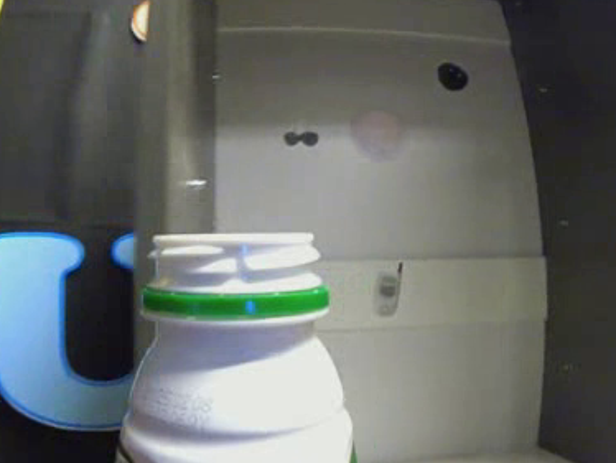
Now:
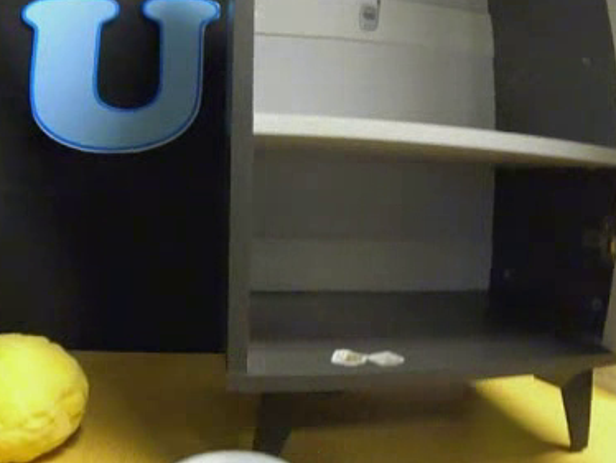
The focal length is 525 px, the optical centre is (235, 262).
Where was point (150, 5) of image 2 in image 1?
[120, 246]
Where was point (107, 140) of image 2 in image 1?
[79, 416]
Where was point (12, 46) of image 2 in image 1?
out of view
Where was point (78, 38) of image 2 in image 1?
[38, 292]
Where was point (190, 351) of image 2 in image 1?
out of view
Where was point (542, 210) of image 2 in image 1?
out of view
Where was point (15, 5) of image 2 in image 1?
out of view
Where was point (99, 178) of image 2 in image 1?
[75, 457]
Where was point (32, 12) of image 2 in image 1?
out of view
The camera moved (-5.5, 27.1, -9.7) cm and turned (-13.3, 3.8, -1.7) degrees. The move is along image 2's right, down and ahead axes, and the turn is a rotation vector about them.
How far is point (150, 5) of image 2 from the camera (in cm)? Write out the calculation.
Match in image 1: (120, 246)
Lens distortion: too large to triangulate
Estimated depth ≈ 71.2 cm
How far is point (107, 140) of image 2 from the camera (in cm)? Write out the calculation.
Match in image 1: (79, 416)
Lens distortion: too large to triangulate
Estimated depth ≈ 73.7 cm
